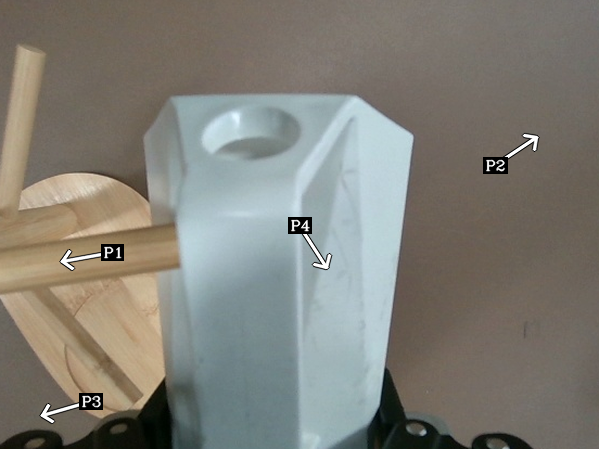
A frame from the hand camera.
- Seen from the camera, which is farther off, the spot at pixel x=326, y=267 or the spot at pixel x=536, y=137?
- the spot at pixel x=536, y=137
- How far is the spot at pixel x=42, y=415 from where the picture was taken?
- 33.7 centimeters
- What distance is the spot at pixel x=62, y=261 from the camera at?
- 8.5 centimeters
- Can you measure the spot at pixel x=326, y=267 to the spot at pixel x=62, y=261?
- 6.1 centimeters
